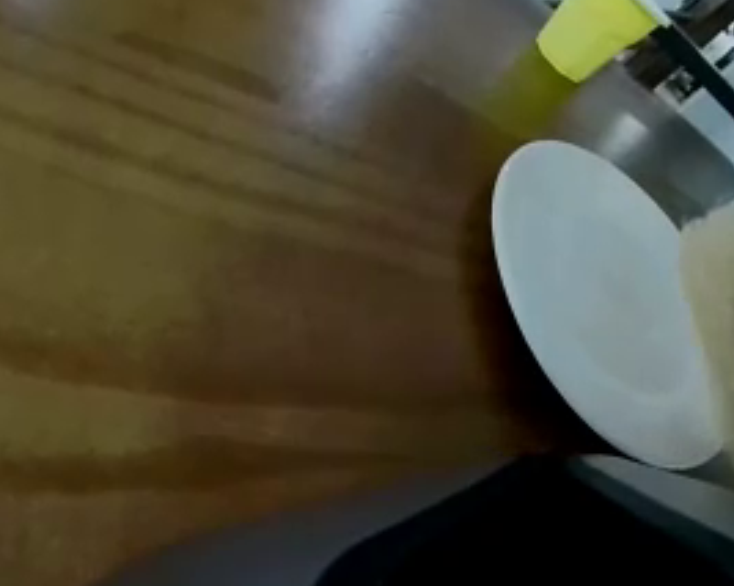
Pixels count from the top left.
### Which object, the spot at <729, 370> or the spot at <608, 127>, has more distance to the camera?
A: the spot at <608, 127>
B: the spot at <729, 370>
A

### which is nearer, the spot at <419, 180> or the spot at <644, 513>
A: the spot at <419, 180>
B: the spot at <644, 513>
B

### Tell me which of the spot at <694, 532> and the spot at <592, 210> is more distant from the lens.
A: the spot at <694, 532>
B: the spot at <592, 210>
B

